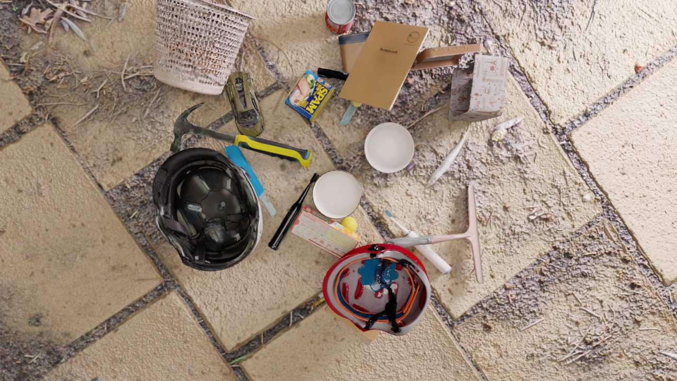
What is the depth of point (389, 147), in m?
1.14
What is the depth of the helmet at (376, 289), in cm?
113.3
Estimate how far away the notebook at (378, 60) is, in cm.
110.0
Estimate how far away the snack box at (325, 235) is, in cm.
117.0
